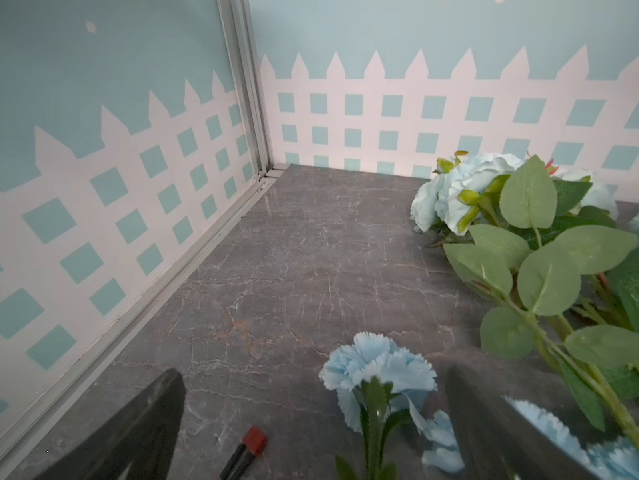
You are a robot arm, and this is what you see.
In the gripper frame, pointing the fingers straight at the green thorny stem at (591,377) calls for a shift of 15 cm to the right and 4 cm down.
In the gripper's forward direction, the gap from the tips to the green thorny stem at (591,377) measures 3 cm.
